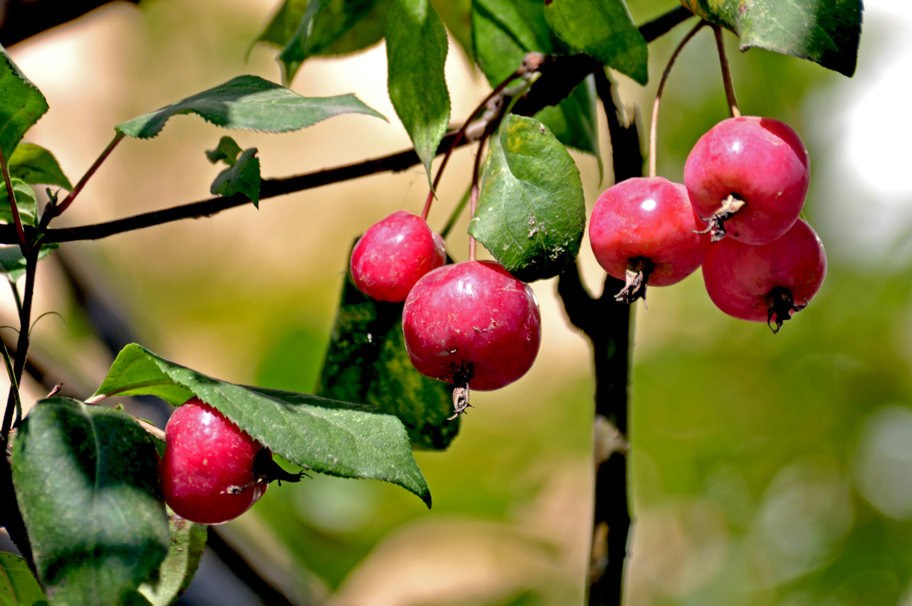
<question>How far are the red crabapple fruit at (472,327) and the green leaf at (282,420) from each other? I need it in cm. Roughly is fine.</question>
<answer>around 4 cm</answer>
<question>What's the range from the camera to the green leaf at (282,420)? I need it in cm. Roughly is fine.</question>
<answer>around 15 cm</answer>
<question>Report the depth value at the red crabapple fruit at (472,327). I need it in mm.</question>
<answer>around 154 mm</answer>
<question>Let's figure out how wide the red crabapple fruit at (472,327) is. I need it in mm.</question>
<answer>around 26 mm</answer>
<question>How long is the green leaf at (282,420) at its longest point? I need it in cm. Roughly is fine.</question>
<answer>around 6 cm</answer>
